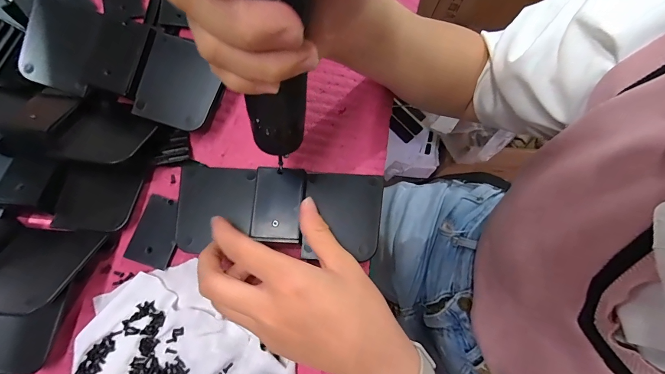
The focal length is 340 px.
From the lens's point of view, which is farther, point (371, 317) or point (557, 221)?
point (557, 221)

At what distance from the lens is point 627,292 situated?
183mm

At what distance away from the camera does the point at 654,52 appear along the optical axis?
0.631 ft

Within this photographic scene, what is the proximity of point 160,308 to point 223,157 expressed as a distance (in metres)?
0.134

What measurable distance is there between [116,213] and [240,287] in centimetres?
14.1

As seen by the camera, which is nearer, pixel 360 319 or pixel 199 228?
pixel 360 319

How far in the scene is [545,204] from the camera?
254 mm

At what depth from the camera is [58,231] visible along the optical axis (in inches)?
10.42

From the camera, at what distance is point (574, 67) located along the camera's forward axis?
0.235m

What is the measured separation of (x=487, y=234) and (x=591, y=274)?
148 millimetres

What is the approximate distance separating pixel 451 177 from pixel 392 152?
1.612ft

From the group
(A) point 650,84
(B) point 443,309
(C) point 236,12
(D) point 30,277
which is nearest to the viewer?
(C) point 236,12

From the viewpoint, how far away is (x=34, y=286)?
23.5cm

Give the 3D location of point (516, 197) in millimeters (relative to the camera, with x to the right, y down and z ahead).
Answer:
(164, 9, 300)

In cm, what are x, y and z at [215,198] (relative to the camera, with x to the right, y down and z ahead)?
(-9.7, 1.0, 27.7)

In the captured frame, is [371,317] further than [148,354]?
No

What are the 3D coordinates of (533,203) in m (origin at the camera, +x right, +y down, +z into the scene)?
(0.160, 0.013, 0.267)

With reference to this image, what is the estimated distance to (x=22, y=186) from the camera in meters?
0.258

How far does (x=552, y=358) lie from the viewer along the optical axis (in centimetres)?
24.5

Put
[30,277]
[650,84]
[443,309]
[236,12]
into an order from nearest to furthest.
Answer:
[236,12], [650,84], [30,277], [443,309]

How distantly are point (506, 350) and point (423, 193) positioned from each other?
10.92 inches

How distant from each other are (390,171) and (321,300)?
82.4 cm

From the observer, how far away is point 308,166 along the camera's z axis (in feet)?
0.986
